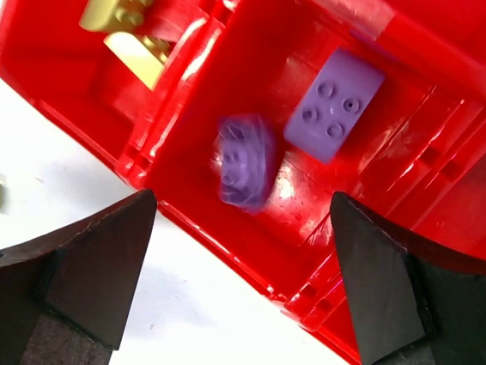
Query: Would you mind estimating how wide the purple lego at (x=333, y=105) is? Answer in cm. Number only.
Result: 3.1
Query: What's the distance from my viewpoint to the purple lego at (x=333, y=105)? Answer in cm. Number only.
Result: 18.3
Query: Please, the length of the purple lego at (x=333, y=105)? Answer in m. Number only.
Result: 0.059
